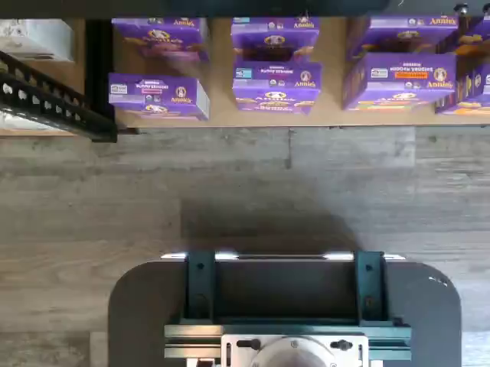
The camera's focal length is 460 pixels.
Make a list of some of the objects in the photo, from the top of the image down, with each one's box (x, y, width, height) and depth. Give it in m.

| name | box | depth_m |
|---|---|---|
| purple box | [346, 15, 112, 45] | 0.766 |
| purple box | [438, 16, 52, 40] | 0.775 |
| purple box | [231, 17, 88, 44] | 0.768 |
| purple box | [112, 18, 96, 43] | 0.808 |
| white box | [0, 19, 74, 42] | 0.765 |
| purple box | [343, 53, 113, 58] | 0.727 |
| purple box | [233, 61, 89, 53] | 0.732 |
| purple box | [436, 64, 54, 51] | 0.767 |
| purple box | [109, 73, 101, 47] | 0.736 |

